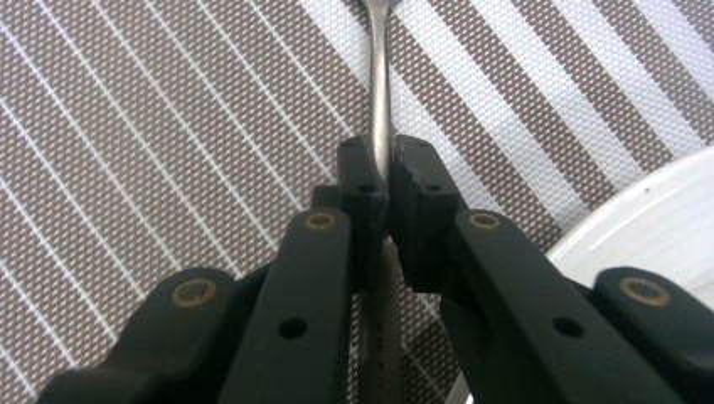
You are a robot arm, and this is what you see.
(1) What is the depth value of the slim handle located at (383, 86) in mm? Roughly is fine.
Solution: Around 107 mm
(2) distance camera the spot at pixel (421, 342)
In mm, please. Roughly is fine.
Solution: Around 103 mm
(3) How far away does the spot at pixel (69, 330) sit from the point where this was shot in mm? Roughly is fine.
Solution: Around 97 mm
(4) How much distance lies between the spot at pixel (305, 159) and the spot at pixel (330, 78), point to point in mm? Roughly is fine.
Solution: Around 25 mm
